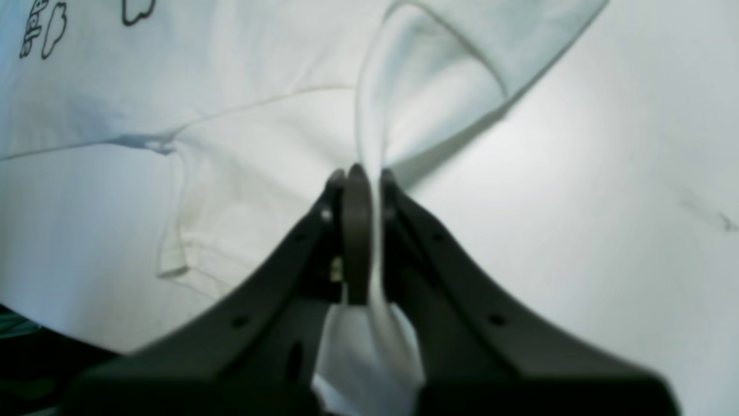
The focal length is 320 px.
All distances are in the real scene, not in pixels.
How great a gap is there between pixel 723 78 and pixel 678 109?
0.014 meters

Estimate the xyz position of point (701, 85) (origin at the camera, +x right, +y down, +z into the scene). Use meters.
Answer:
(0.102, -0.038, 0.096)

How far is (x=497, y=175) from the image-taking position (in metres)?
0.117

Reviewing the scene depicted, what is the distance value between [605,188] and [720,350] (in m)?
0.056

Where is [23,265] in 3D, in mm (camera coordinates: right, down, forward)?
(-268, 44, 239)

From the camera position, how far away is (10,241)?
0.248 metres

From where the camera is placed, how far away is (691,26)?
3.85 inches

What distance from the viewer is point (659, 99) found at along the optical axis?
9.9 centimetres

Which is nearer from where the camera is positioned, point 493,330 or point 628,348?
point 493,330

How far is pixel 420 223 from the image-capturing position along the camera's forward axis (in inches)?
3.46

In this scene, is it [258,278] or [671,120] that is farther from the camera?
[671,120]

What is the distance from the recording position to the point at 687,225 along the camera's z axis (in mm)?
94

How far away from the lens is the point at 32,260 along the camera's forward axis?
235mm

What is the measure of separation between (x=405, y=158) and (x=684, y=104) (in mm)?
88

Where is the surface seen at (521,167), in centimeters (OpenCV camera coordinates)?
(5.5, -1.5, 11.5)

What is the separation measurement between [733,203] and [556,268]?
52 millimetres

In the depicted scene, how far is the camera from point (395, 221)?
0.303 ft

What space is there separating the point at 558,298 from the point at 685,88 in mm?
77

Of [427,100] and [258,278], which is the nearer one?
[258,278]

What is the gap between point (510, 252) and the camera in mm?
113
